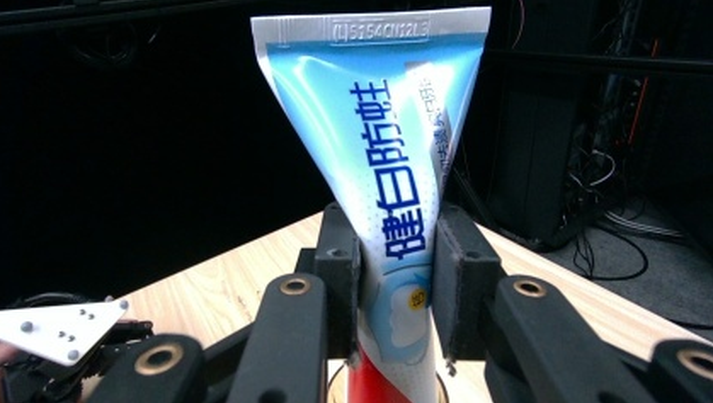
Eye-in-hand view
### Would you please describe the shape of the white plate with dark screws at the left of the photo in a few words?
Roughly triangular

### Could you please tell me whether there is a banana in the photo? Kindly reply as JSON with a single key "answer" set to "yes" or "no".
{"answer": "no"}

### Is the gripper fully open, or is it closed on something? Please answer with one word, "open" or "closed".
Closed

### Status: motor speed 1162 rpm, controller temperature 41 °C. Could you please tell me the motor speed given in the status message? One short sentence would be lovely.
The motor speed is 1162 rpm.

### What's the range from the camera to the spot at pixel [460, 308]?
7.6cm.

